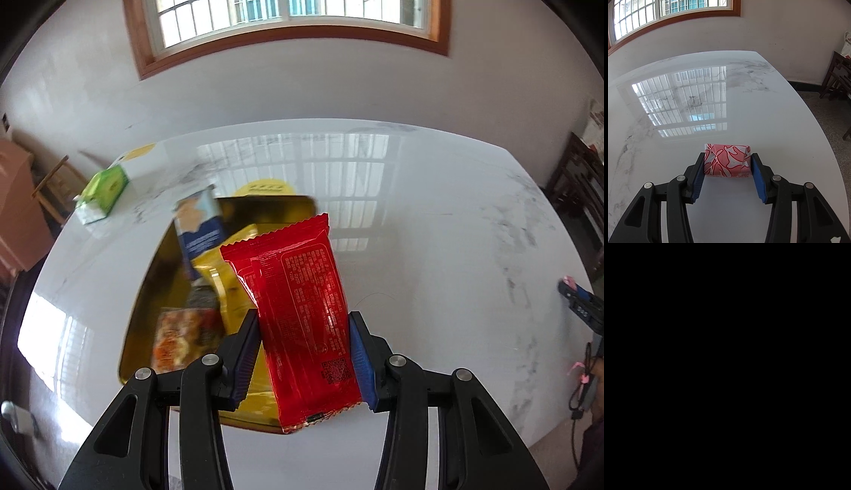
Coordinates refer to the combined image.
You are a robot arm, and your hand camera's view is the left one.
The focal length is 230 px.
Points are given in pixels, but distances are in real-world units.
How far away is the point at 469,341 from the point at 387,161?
32.5 centimetres

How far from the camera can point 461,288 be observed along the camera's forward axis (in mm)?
225

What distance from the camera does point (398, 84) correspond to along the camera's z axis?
31.94 inches

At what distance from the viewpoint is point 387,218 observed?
295 mm

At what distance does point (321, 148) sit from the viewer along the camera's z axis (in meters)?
0.412

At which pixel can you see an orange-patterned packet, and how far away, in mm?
(181, 340), 161 mm

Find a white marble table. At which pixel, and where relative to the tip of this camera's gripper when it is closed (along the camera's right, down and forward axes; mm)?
[434,226], offset (182, -74, 151)

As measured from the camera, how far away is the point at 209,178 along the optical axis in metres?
0.380

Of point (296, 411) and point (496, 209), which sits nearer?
point (296, 411)

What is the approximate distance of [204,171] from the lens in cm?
39.6

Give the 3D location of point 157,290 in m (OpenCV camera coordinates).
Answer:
(-0.161, 0.040, 0.220)

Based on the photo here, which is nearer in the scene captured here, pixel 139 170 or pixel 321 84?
pixel 139 170

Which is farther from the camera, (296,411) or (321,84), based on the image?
(321,84)

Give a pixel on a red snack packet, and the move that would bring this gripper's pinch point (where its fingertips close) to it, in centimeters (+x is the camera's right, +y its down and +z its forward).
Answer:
(302, 302), offset (0.0, -1.4, -3.1)

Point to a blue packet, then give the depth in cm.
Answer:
(200,226), 23.3 cm

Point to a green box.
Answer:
(104, 193)

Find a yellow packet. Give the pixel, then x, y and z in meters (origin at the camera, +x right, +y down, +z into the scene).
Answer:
(222, 279), at (-0.069, 0.021, 0.194)

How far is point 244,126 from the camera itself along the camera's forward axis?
1.671 ft

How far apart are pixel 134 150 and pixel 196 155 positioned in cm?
33.6

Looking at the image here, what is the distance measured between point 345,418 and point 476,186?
0.437 m

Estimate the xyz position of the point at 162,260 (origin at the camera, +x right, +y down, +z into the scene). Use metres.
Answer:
(-0.159, 0.007, 0.230)

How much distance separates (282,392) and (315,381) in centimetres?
1.5

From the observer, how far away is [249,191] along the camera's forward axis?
34.4 centimetres
